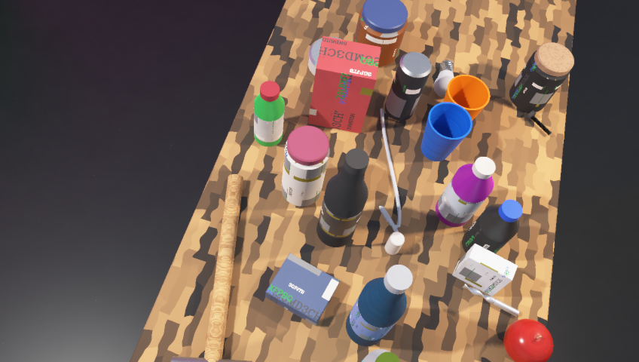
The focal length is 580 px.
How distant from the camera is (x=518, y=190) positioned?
99.4 centimetres

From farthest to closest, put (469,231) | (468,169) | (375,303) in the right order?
(469,231)
(468,169)
(375,303)

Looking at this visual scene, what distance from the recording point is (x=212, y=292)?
0.84 metres

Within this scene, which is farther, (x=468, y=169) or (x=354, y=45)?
(x=354, y=45)

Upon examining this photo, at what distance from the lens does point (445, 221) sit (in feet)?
3.09

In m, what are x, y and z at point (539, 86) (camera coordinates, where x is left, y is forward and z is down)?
(-0.383, 1.004, -0.165)

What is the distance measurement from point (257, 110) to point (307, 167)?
0.15 metres

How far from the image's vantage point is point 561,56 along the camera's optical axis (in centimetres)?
98.2

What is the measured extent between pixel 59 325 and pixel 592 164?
1595 mm

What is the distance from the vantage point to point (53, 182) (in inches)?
62.73

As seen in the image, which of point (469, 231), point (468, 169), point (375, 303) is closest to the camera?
point (375, 303)

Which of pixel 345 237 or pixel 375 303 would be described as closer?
pixel 375 303

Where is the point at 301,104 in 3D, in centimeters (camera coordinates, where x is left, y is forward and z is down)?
(3.3, 103.3, -13.7)

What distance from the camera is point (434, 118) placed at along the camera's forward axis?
3.207 feet

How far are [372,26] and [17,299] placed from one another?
1108 millimetres

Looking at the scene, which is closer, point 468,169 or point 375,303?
point 375,303

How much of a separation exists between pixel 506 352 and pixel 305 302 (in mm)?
303

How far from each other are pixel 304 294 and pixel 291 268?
43 mm

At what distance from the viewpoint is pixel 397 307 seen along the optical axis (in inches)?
27.77

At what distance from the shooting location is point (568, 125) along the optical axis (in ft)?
6.10

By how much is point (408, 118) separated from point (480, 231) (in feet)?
0.88

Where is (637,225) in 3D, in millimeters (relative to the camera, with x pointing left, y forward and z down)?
(-945, 1712, 133)

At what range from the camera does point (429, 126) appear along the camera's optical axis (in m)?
0.94
